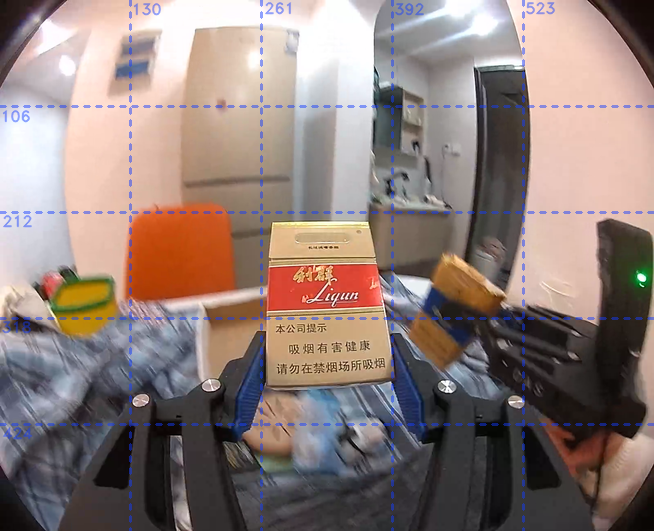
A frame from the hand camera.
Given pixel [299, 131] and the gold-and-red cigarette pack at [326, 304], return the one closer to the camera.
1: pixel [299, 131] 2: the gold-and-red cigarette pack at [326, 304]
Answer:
2
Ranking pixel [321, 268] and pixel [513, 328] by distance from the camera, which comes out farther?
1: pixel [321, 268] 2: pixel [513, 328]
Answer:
2
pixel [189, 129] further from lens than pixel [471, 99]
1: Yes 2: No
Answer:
2
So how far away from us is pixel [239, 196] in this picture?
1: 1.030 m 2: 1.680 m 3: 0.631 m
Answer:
1
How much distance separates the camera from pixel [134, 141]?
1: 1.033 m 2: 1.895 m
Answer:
1
